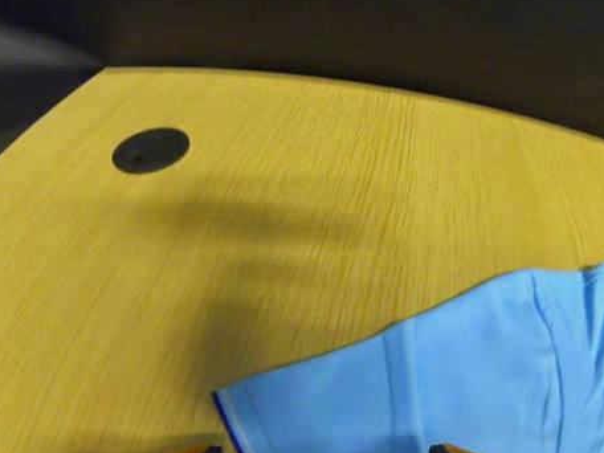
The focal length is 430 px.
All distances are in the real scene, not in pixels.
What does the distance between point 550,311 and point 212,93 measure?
302 mm

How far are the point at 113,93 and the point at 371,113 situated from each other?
22.8 centimetres

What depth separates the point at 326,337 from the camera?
182mm

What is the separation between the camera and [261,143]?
0.281 m

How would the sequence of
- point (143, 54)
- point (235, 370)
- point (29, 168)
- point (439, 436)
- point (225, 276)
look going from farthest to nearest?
1. point (143, 54)
2. point (29, 168)
3. point (225, 276)
4. point (235, 370)
5. point (439, 436)

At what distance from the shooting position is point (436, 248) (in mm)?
217

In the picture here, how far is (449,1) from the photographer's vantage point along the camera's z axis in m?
0.220

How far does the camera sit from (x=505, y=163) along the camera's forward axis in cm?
27.1

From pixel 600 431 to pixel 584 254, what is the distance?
12.3 centimetres

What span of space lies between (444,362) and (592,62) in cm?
25.0

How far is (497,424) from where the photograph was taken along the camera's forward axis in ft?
0.485

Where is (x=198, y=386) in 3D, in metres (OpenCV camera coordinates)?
(-0.046, 0.076, 0.165)

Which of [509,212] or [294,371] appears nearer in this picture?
[294,371]

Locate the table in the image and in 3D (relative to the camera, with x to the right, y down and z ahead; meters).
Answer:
[41,335], at (-0.133, 0.059, 0.178)

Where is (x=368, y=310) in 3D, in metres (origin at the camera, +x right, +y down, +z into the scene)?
(0.031, 0.044, 0.191)

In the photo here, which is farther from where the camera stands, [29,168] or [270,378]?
[29,168]

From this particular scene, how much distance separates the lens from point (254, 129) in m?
0.293

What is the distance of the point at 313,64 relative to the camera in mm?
313
